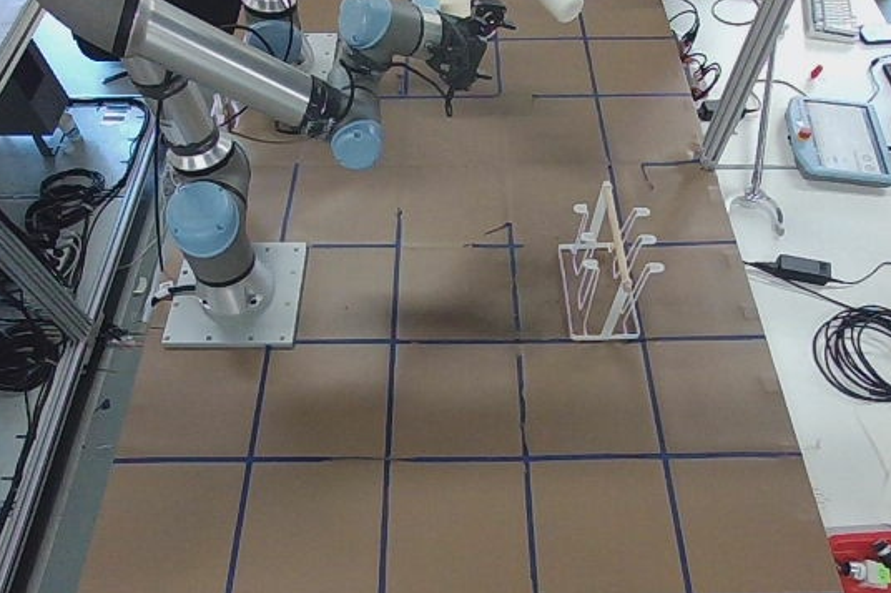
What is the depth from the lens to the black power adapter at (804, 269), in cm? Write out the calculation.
Edges: (777, 266), (832, 272)
Physical span ≈ 11.4 cm
Span in pixels = √((832 - 777)² + (272 - 266)²) = 55 px
Focal length ≈ 610 px
Depth = focal length × physical span / span in pixels = 610 × 11.4 / 55 = 126.4 cm
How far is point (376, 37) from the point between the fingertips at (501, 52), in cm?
29.8
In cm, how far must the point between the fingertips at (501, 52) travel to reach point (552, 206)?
35.4
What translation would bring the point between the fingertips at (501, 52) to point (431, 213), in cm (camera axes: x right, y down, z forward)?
-13.4, 22.8, 24.1
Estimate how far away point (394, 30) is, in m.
0.91
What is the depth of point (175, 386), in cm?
113.2
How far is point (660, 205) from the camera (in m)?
1.35
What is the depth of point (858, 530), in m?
1.04
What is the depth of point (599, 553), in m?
0.98
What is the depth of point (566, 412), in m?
1.10
